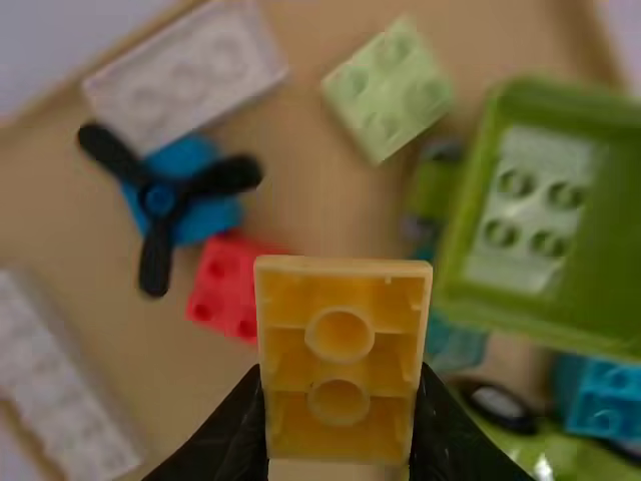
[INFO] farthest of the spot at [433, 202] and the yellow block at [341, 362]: the spot at [433, 202]
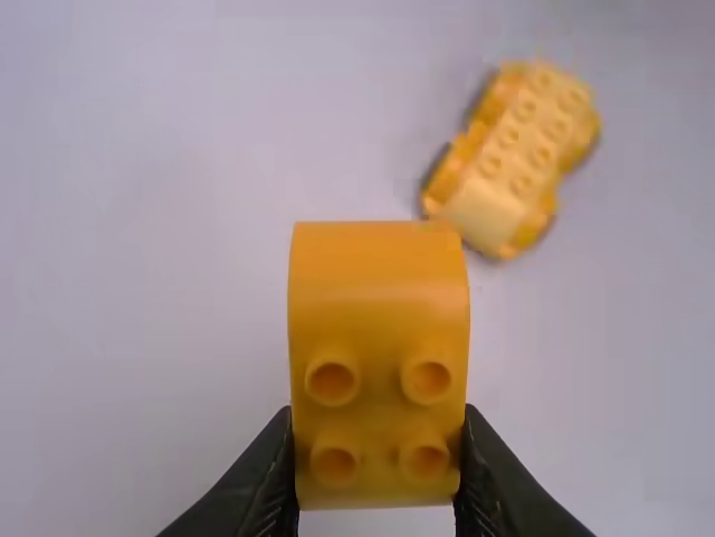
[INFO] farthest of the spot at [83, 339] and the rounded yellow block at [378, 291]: the spot at [83, 339]
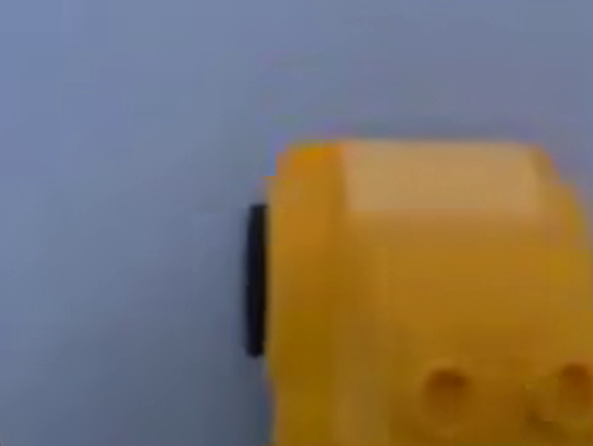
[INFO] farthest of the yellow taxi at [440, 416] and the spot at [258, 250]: the spot at [258, 250]
